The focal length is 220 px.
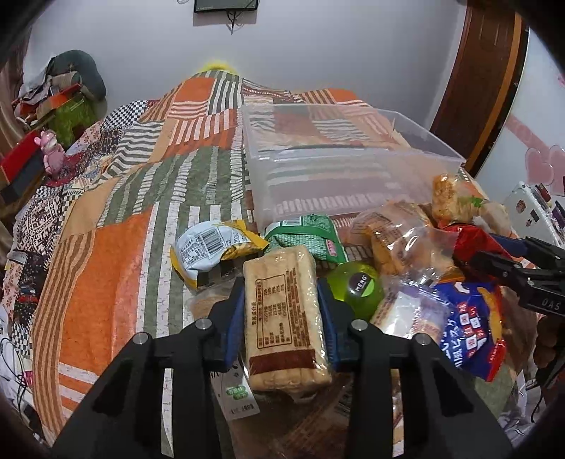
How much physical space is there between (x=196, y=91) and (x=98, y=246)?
58.4cm

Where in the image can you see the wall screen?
[226, 4]

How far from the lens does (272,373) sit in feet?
0.240

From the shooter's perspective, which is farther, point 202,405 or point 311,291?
point 311,291

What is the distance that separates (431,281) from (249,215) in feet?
0.582

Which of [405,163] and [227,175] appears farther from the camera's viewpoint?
[227,175]

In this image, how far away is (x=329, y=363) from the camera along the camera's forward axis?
6.9cm

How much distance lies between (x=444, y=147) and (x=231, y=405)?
1.118 feet

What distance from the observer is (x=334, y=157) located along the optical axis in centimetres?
15.9

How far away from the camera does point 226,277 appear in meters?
0.155

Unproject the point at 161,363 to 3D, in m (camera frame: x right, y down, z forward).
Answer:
(-0.044, 0.049, 0.059)

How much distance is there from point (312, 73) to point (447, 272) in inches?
65.67

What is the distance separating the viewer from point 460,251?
141 millimetres

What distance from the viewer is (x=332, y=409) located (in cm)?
7.4

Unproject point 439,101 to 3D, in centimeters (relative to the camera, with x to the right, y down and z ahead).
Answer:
(158.9, -129.1, 150.4)

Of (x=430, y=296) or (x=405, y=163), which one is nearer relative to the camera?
(x=430, y=296)

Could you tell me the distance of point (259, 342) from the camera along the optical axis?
0.278ft

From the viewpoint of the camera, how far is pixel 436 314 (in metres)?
0.092
